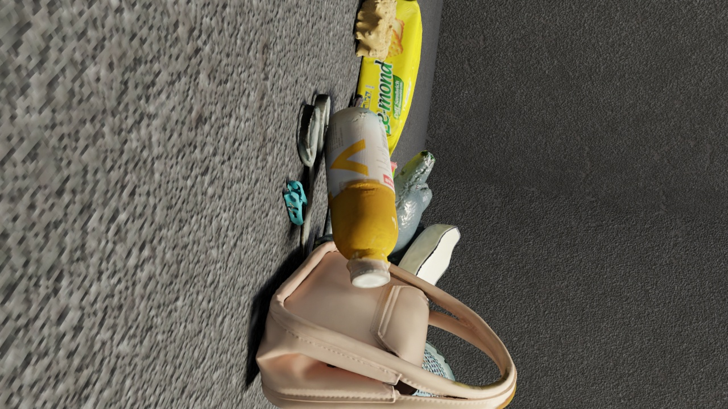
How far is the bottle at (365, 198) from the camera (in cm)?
52.5
